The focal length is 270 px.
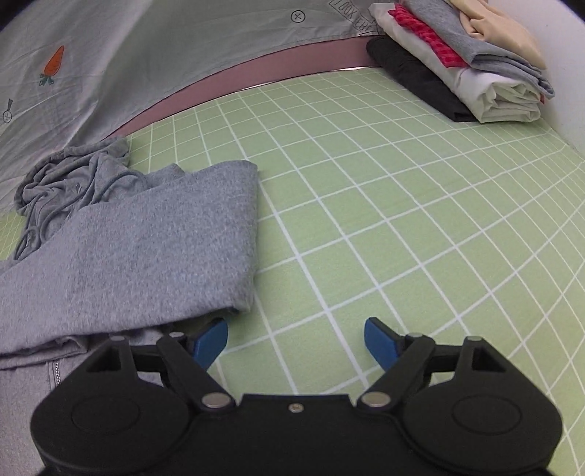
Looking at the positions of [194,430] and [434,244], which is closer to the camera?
[194,430]

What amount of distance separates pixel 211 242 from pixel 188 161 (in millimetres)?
163

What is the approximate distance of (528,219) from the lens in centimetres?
19.9

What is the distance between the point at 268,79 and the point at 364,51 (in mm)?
212

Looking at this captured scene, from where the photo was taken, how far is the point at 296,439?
45mm

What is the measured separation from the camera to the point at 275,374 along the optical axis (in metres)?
0.149

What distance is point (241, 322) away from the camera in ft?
0.558

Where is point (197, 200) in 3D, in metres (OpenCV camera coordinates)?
(-0.082, -0.043, 0.207)

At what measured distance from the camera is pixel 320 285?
0.596ft

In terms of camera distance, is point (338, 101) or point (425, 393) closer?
point (425, 393)

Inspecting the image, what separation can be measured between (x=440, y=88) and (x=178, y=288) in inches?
17.03

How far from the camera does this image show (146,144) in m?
0.333

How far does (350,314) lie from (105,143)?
0.437 m

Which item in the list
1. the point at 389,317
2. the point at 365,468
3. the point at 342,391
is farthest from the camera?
the point at 389,317

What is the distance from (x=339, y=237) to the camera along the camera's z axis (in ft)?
0.666

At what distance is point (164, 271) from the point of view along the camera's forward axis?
0.166 m

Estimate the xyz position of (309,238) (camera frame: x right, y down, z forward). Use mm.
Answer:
(8, -12, 205)

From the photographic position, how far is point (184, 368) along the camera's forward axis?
0.222ft

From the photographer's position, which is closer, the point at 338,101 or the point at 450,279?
the point at 450,279

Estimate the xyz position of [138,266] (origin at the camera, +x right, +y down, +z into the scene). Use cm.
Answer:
(-11.4, 0.8, 16.9)

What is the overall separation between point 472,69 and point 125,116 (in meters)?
0.543

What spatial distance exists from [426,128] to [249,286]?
29.3 centimetres

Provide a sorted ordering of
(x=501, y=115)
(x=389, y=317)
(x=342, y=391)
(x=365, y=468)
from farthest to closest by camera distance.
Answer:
1. (x=501, y=115)
2. (x=389, y=317)
3. (x=342, y=391)
4. (x=365, y=468)
